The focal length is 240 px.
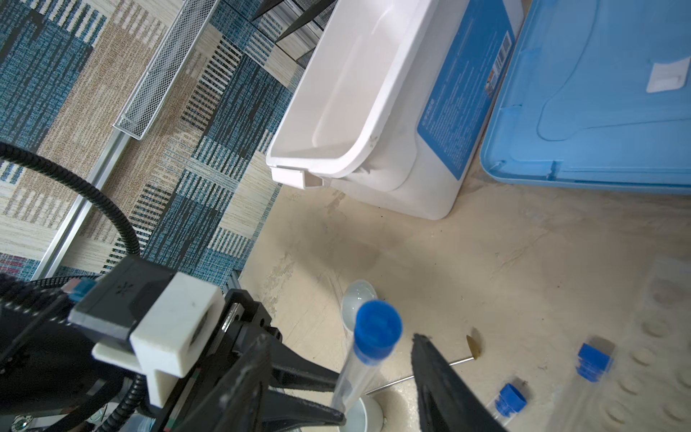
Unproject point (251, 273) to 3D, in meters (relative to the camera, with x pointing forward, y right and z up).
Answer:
(0.684, -0.255, -0.158)

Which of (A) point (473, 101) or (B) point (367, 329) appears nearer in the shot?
(B) point (367, 329)

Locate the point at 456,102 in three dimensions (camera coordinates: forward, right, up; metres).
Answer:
(0.253, 0.119, 0.108)

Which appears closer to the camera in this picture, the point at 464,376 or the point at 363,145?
the point at 363,145

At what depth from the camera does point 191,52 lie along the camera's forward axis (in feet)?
1.981

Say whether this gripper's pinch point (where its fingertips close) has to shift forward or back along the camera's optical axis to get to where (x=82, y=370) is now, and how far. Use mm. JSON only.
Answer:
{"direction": "forward", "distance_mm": 52}

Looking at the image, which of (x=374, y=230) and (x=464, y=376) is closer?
(x=464, y=376)

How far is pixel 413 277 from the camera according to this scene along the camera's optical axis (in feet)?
0.999

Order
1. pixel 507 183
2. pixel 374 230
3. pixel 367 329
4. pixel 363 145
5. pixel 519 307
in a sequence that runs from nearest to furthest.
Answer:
1. pixel 367 329
2. pixel 363 145
3. pixel 519 307
4. pixel 507 183
5. pixel 374 230

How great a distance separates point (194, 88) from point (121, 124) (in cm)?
19.2

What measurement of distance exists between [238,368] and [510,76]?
14.81 inches

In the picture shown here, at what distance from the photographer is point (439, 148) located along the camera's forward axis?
0.252 m

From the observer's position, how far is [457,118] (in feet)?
0.851

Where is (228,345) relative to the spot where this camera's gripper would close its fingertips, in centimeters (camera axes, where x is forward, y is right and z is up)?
(7.1, -7.6, -3.4)

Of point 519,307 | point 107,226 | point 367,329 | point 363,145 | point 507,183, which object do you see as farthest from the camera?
point 107,226

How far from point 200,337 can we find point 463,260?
0.252m

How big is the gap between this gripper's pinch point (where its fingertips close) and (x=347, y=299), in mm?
260

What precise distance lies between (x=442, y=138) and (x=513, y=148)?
0.274ft

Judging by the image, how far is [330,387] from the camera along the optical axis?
0.157 meters

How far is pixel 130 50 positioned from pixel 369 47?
0.583 metres

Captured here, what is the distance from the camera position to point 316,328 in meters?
0.401

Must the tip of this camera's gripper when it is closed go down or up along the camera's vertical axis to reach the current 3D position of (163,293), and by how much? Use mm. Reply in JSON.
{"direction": "up", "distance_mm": 17}

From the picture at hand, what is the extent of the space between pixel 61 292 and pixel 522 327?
0.312 metres

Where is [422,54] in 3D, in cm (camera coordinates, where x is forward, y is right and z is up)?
(20.5, 6.8, 12.4)

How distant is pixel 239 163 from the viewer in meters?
0.755

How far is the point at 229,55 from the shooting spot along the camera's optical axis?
68.6cm

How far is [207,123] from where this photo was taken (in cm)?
69.0
